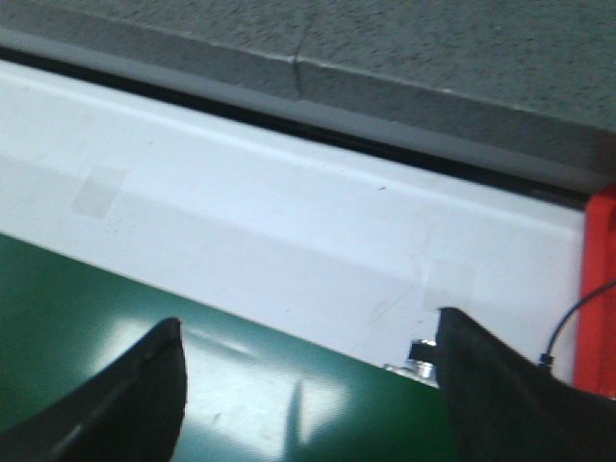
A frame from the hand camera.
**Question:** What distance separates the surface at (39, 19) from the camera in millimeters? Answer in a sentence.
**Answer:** That's 358 mm.

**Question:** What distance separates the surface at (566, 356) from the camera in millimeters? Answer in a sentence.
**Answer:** That's 291 mm.

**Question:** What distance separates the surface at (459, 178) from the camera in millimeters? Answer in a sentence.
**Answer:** That's 361 mm.

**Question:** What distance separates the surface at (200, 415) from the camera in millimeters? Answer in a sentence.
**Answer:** That's 232 mm.

